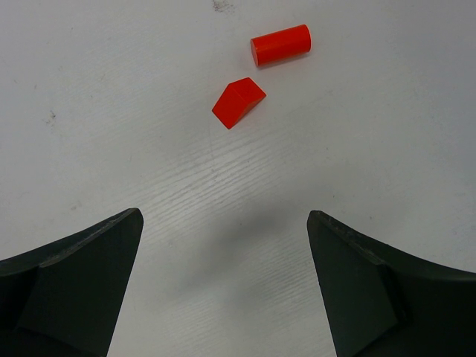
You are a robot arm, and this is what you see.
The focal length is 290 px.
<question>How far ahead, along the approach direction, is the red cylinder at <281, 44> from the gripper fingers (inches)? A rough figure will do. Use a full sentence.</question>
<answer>The forward offset of the red cylinder at <281, 44> from the gripper's fingertips along the gripper's pointing direction is 7 in.</answer>
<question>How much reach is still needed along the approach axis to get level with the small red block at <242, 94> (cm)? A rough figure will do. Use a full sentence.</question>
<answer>Depth-wise, along the approach, the small red block at <242, 94> lies in front of the fingers by 13 cm.</answer>
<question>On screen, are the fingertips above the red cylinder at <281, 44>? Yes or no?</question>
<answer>No.</answer>
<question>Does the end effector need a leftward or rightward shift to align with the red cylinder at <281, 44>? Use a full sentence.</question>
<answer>From the hand's current position, the red cylinder at <281, 44> is to the right.</answer>
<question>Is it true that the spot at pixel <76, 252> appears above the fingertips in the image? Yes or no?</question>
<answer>No.</answer>
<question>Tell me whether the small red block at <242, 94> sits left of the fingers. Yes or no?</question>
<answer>No</answer>
